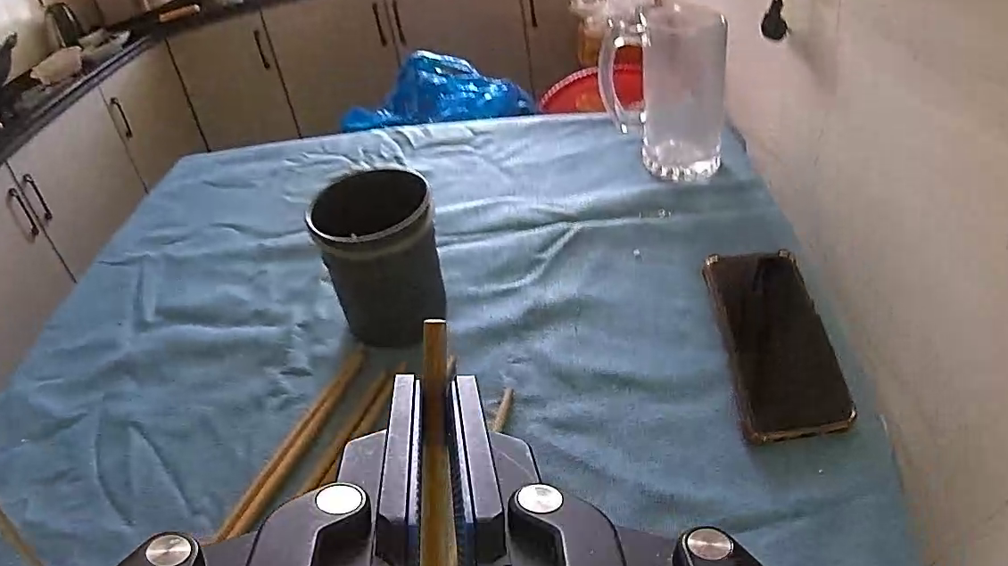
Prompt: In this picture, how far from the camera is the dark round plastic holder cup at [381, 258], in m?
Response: 0.33

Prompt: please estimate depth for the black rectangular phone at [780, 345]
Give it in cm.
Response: 30

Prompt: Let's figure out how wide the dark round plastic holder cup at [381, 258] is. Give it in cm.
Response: 7

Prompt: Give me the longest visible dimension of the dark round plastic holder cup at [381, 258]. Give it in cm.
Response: 13

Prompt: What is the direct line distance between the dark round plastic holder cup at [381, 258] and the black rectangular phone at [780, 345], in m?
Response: 0.27

